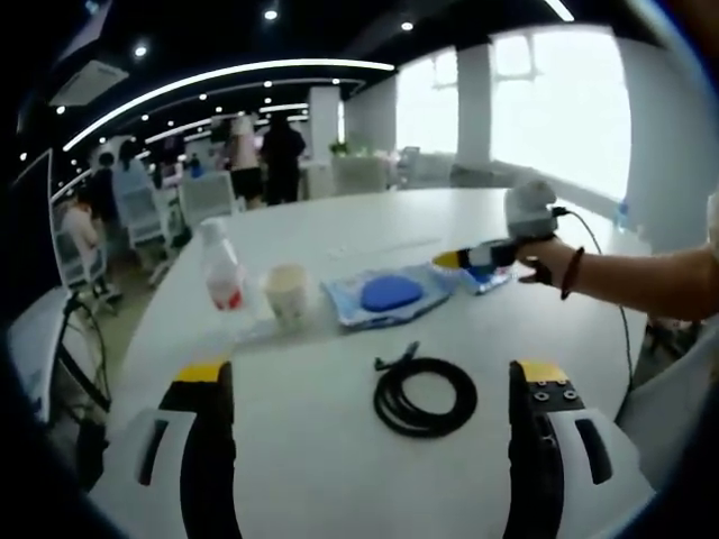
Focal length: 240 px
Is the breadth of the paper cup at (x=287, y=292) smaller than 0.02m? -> No.
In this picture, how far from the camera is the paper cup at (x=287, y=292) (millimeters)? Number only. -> 280
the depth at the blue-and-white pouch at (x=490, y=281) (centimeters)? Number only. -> 41.5
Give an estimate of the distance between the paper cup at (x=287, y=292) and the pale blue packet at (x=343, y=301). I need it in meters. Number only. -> 0.104
